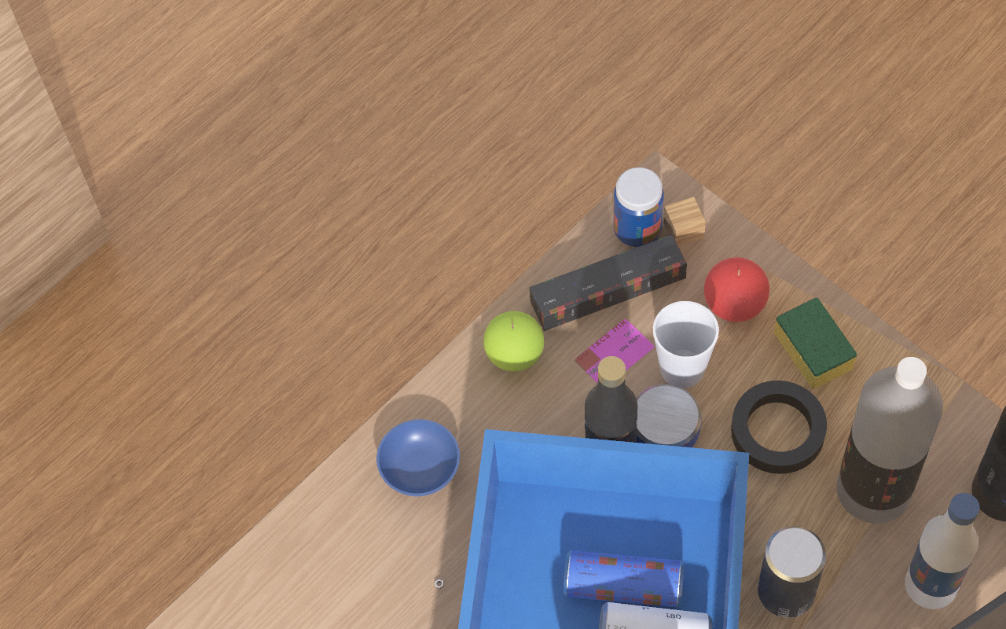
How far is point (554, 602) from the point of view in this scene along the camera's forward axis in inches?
87.30

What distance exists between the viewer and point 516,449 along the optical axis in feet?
7.236

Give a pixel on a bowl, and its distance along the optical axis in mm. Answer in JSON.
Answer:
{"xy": [418, 457], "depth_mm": 2311}

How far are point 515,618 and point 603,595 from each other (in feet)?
0.350

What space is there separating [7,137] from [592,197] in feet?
3.303

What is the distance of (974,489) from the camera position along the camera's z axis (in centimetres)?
224.7

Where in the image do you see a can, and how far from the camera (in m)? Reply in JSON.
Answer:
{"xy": [668, 417], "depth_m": 2.288}

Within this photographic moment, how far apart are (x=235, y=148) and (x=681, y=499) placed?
1469 millimetres

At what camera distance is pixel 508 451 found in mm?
2214

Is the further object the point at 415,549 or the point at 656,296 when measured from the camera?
the point at 656,296

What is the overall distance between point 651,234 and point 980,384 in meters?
0.991

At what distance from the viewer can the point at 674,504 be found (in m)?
2.269

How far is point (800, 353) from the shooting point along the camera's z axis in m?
2.316

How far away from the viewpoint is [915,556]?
84.34 inches

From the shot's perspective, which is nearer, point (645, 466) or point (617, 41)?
point (645, 466)

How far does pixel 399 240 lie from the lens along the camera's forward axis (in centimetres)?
335.4

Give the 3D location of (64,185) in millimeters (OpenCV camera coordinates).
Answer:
(-722, -213, 3172)

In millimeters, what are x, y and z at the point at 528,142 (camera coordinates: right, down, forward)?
(46, -306, 3439)

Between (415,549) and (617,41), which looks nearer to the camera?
(415,549)
